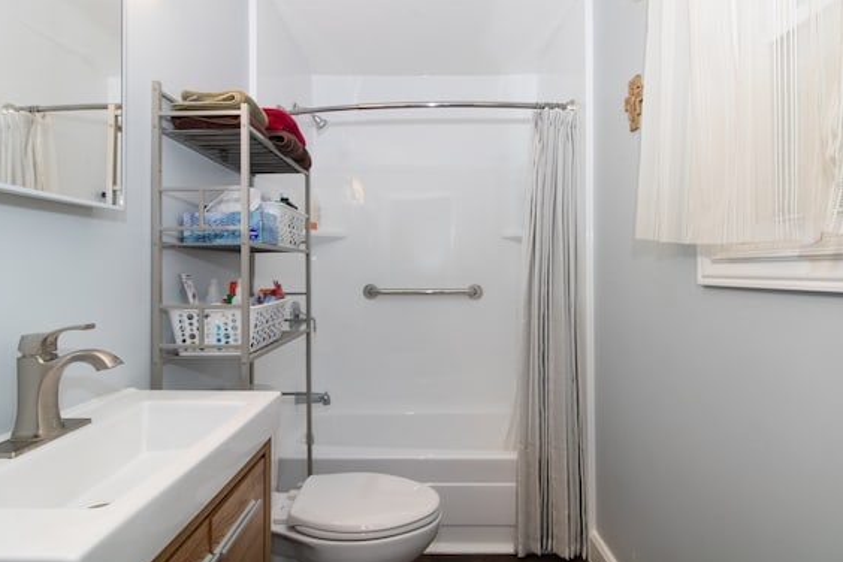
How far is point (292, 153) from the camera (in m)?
1.548
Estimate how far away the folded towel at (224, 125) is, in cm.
129.3
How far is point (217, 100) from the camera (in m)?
1.241
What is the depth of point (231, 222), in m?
1.319
